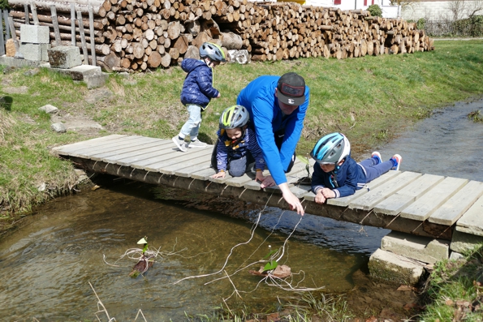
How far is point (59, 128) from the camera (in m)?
8.312
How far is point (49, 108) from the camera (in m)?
8.891
